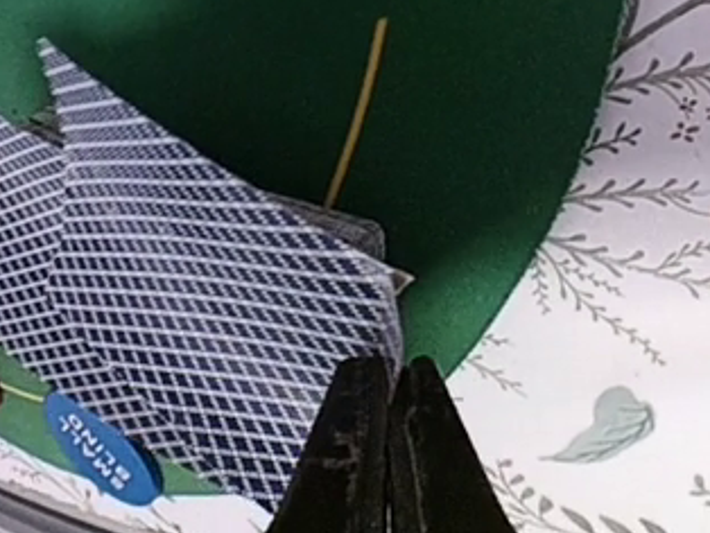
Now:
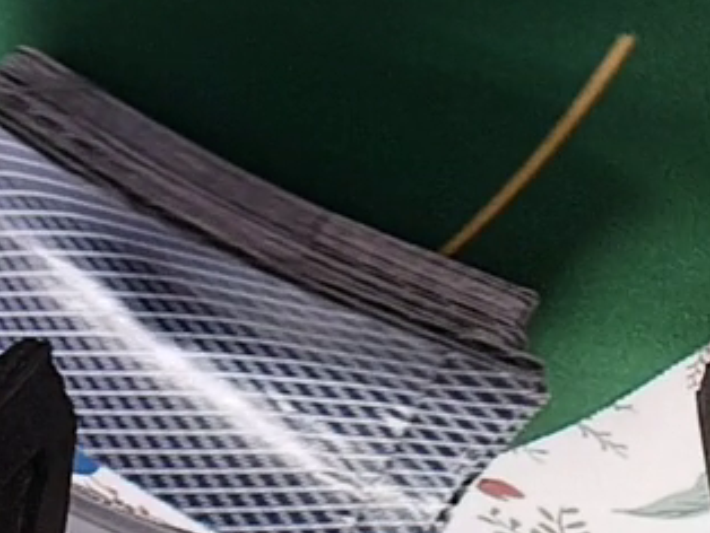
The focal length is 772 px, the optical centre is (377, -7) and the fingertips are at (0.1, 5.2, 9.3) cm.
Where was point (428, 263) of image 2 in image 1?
[316, 213]
